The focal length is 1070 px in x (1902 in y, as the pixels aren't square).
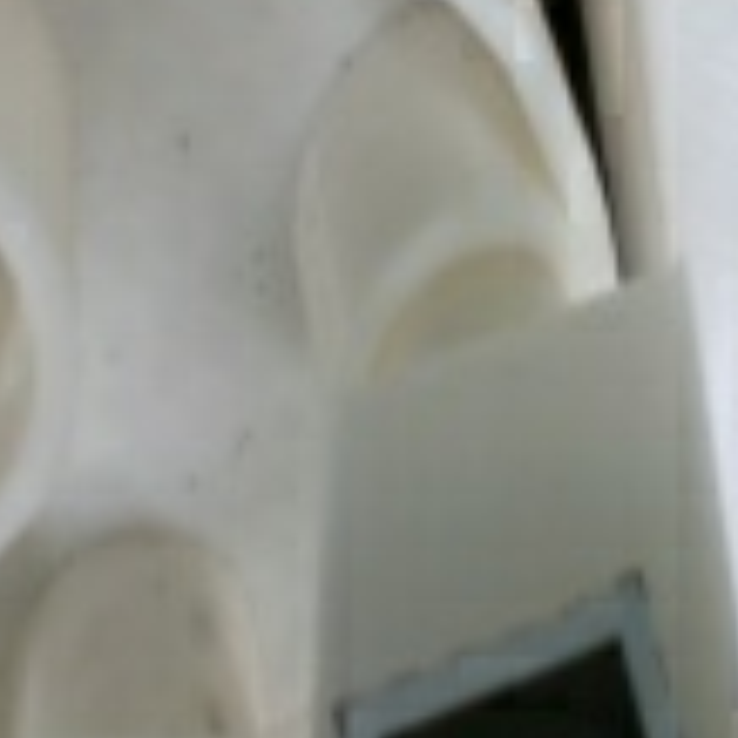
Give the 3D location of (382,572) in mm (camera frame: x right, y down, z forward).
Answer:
(1, 9, 82)

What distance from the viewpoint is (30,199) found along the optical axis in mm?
99

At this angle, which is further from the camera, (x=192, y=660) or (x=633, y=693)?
(x=192, y=660)

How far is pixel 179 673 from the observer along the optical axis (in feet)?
0.447

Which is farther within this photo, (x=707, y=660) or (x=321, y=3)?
(x=321, y=3)

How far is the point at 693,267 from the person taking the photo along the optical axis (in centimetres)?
11.8

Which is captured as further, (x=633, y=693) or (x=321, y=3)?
(x=321, y=3)

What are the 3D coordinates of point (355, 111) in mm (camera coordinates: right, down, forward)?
(-1, -16, 121)

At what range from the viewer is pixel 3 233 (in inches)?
3.84

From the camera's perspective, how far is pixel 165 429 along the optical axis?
13.9 cm

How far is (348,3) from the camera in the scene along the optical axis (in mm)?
120

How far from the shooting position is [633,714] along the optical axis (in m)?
0.074

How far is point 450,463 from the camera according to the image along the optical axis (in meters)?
0.084

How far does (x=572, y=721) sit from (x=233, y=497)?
3.07 inches

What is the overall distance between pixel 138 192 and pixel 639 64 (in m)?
0.056

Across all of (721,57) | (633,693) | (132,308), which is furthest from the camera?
(132,308)

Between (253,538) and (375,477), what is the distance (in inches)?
2.63

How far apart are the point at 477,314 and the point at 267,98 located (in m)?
0.028

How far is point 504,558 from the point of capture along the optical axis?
80 mm

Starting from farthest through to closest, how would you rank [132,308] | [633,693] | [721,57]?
[132,308] > [721,57] > [633,693]

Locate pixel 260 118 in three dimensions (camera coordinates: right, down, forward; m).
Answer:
(-0.012, -0.016, 0.124)

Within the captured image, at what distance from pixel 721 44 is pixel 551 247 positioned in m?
0.021

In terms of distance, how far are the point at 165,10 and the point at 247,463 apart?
0.131ft
